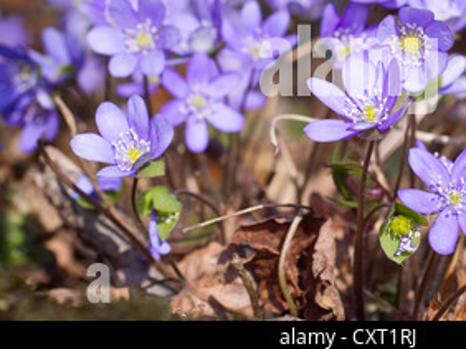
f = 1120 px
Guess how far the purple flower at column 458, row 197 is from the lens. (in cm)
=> 27.6 cm
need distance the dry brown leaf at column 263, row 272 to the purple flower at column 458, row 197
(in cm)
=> 6.8 cm
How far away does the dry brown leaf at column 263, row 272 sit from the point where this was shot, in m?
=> 0.313 m
